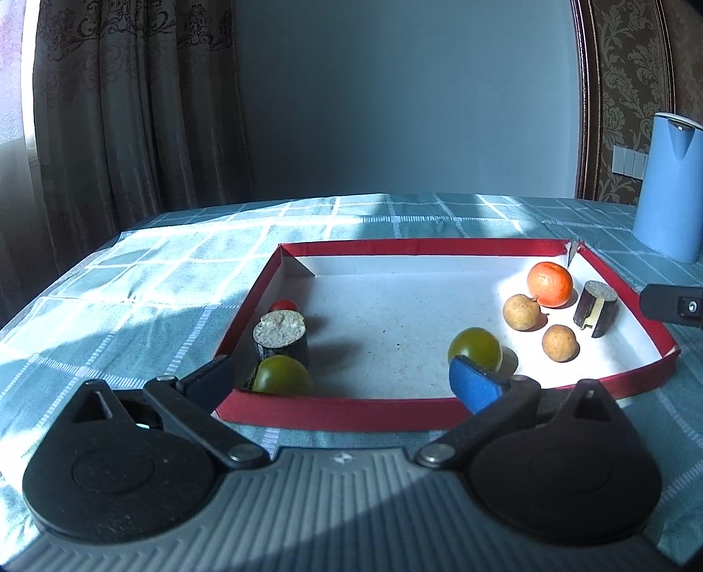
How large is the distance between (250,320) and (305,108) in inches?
42.54

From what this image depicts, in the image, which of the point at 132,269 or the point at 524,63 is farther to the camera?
the point at 524,63

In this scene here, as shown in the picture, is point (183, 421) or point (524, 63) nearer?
point (183, 421)

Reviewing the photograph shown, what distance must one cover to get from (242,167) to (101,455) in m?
1.335

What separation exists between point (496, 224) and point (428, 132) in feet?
2.321

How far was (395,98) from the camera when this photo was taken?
0.984 metres

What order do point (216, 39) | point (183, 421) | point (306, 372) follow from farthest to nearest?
1. point (216, 39)
2. point (306, 372)
3. point (183, 421)

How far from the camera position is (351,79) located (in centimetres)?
99.3

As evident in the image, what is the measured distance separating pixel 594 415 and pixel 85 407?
148 mm

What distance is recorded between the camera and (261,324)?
8.20 inches

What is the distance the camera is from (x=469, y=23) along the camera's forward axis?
770mm

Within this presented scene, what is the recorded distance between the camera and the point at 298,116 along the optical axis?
3.637 feet

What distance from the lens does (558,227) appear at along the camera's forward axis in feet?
1.385

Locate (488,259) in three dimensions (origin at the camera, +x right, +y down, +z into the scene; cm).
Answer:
(14.7, -2.0, 30.6)

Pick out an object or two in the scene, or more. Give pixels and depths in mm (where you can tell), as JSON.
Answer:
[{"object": "dark cylinder chunk", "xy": [281, 337], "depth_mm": 196}, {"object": "red cherry tomato", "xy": [284, 305]}, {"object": "red tray", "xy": [334, 414], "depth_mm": 154}, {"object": "green tomato", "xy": [281, 374], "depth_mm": 166}]

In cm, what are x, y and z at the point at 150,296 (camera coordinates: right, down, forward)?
(-20.5, 1.9, 30.7)

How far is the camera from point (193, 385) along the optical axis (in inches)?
3.82

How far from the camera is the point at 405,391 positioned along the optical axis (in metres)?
0.189
